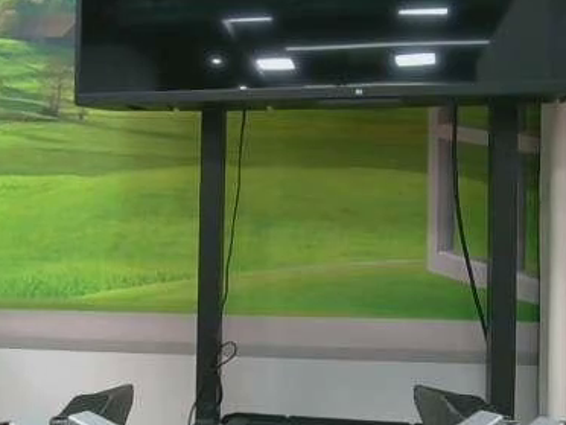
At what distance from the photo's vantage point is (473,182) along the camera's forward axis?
1.20 meters

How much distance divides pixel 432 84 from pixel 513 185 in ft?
0.81

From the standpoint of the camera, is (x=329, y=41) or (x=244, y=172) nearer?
(x=329, y=41)

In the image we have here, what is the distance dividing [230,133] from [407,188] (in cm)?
37.1

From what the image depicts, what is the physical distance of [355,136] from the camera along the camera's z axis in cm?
121.8

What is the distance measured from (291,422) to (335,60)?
2.154 ft

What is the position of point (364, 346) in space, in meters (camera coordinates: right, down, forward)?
(0.160, 0.267, 1.178)

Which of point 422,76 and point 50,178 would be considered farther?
point 50,178

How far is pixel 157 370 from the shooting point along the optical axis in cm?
119.8

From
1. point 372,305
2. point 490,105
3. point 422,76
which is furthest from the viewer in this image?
point 372,305

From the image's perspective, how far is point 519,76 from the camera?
3.120 ft

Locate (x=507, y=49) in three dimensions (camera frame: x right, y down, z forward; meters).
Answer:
(0.342, -0.248, 0.957)

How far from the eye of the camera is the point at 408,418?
3.814 ft

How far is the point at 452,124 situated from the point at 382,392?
0.55 m

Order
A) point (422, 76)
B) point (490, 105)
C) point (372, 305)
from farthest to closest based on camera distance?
1. point (372, 305)
2. point (490, 105)
3. point (422, 76)

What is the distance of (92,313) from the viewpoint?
1217mm

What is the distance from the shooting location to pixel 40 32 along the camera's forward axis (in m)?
1.28

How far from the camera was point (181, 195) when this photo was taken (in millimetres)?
1228

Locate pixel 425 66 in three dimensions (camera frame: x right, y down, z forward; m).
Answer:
(0.220, -0.226, 0.964)

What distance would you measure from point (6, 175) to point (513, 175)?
1010 mm

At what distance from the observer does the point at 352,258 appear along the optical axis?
1.20 meters

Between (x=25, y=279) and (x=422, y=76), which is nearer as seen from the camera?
(x=422, y=76)

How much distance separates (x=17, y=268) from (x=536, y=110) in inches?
43.15
